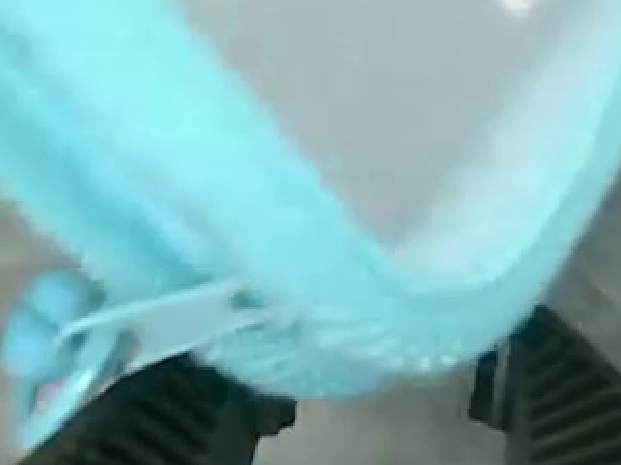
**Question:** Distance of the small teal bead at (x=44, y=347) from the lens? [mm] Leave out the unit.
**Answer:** 170

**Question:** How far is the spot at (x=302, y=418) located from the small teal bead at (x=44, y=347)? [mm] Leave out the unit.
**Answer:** 48

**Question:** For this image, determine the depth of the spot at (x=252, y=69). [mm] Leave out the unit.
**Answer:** 157

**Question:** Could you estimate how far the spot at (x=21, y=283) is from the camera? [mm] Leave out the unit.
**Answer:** 171

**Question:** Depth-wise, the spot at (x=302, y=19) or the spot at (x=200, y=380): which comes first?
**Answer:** spot at (x=200, y=380)

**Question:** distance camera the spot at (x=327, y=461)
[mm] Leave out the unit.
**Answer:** 181

